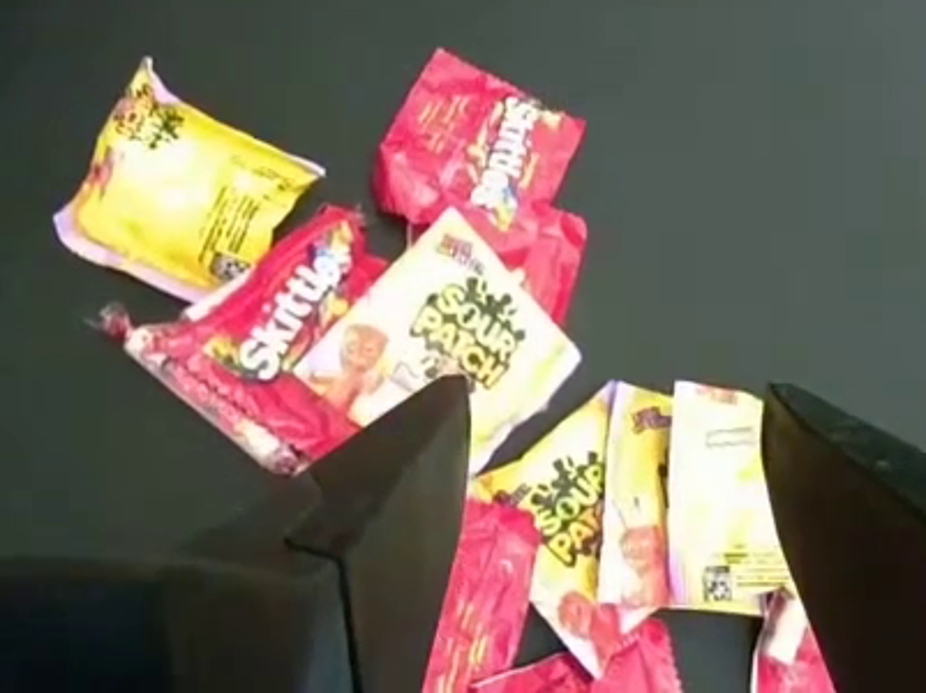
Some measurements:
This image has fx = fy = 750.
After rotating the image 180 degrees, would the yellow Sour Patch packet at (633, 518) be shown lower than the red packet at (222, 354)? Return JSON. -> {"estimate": "no"}
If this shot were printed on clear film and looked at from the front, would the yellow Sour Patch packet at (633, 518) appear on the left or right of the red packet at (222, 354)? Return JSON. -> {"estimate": "right"}
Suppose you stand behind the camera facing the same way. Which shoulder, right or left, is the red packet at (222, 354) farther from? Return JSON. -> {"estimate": "right"}
